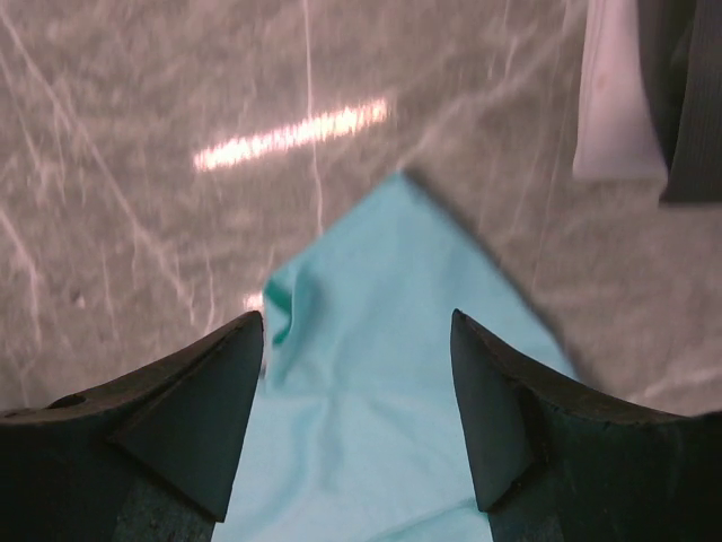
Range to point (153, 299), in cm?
30.5 cm
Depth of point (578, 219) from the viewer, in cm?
21.5 cm
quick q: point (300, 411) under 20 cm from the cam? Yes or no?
No
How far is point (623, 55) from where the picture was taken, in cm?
16.3 cm
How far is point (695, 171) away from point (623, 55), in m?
0.050 m
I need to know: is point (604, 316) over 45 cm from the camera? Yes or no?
No
